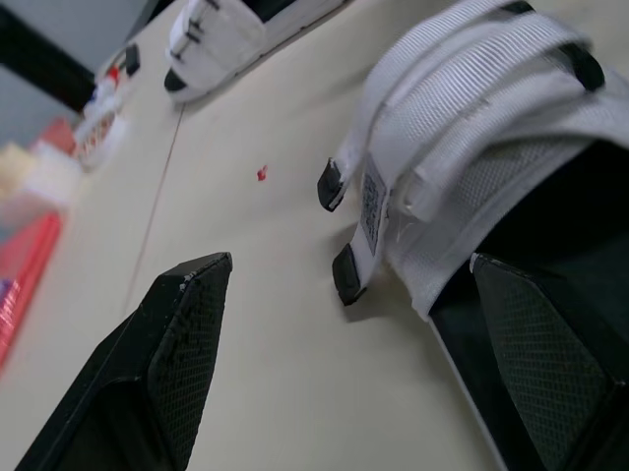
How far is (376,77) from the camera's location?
0.13 metres

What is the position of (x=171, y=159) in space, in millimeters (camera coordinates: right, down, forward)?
(-145, -77, 395)

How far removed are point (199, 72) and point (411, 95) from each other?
0.32 metres

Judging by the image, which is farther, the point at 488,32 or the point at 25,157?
the point at 25,157

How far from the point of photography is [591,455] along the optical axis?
0.197 feet

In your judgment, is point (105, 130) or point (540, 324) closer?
point (540, 324)

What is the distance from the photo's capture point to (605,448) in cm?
5.8

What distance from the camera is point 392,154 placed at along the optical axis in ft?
0.39

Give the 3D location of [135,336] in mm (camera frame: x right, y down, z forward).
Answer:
(-29, 16, 63)

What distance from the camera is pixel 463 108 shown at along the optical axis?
4.09 inches

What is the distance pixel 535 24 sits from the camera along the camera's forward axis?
105 millimetres

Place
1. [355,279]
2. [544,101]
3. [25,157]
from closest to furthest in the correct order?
[544,101] → [355,279] → [25,157]

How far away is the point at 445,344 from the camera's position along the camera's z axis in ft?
0.41

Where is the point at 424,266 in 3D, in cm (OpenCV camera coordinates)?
(3.7, 1.0, 12.8)

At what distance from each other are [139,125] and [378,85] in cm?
45.8

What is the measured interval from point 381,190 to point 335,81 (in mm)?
180

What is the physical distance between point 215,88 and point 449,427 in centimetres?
37.9

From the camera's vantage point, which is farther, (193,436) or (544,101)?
(544,101)

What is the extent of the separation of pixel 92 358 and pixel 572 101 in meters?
0.12

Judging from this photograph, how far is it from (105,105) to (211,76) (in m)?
0.29

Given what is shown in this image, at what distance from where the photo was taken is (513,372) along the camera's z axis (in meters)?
0.08

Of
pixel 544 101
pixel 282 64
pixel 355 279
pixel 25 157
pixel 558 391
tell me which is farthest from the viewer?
pixel 25 157

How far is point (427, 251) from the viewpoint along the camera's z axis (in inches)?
4.97
